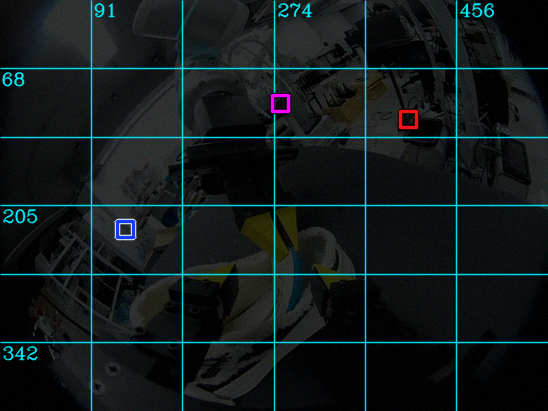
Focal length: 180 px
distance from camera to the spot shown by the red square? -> 119.5 cm
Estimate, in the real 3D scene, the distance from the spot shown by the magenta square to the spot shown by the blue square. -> 421.1 cm
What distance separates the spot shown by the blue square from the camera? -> 307.1 cm
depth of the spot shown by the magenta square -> 116.5 cm
